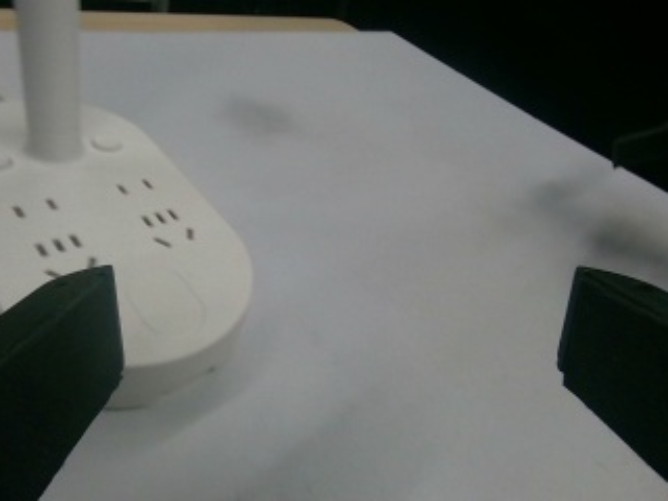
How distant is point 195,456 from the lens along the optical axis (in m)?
0.160

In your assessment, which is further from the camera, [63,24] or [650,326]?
[63,24]

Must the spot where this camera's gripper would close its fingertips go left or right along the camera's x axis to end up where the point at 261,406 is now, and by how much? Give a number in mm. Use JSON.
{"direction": "left", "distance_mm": 31}

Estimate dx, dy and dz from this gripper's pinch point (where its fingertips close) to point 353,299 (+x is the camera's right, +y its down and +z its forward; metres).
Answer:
(0.009, 0.020, 0.134)

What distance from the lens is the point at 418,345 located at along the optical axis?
0.787 ft

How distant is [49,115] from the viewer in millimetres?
183

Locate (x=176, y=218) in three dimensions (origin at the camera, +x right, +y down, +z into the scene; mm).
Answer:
(-72, -15, 201)

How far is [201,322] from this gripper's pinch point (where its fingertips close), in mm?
78

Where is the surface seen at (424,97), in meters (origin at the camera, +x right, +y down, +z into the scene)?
(0.102, -0.174, 0.522)

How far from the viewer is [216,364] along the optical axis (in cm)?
17.7

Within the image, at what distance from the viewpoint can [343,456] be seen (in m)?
0.181

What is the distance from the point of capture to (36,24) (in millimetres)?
159

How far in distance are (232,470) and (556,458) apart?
15.2 cm

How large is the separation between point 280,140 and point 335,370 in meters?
0.198

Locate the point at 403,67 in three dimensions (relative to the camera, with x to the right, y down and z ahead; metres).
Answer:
(0.087, -0.231, 0.578)

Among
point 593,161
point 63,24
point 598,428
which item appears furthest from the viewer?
point 593,161

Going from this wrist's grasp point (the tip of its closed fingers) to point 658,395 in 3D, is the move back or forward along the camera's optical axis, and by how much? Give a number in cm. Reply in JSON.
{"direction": "back", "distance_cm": 4.0}

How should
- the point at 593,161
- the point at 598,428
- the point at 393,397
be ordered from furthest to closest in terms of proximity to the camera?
the point at 593,161
the point at 598,428
the point at 393,397

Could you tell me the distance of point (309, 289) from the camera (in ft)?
0.794

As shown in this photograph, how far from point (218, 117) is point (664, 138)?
0.339 meters

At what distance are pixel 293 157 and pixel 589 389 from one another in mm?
276

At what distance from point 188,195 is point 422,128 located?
0.993 feet

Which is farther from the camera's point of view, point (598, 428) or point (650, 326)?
point (598, 428)

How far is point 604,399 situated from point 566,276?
11.37 inches

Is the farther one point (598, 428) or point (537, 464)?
point (598, 428)

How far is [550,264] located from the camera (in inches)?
13.69

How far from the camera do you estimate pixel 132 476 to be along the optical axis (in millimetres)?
148
